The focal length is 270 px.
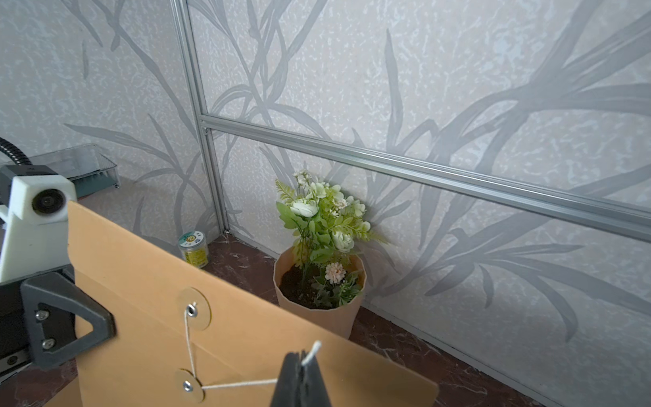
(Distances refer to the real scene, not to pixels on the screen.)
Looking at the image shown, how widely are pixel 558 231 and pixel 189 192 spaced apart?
927 mm

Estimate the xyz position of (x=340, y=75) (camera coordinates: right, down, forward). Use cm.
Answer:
(2.6, -24.1, 55.6)

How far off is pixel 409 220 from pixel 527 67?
305 millimetres

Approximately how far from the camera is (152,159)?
0.736m

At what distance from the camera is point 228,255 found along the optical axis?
870 mm

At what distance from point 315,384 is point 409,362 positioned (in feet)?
2.088

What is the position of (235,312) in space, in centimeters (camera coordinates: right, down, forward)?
(-4.5, 5.1, 12.8)

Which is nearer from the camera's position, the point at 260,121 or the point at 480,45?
the point at 480,45

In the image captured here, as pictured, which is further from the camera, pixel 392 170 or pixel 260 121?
pixel 260 121

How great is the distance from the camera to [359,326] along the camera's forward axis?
0.678 meters

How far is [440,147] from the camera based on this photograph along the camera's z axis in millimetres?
517

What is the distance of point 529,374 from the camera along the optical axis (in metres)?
0.597

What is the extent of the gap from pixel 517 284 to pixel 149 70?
959 millimetres

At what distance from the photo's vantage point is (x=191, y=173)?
85.2 centimetres

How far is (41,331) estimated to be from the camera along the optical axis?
174 mm

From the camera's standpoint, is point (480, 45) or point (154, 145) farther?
point (154, 145)

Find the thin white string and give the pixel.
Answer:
(238, 384)

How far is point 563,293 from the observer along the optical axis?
51.0 centimetres
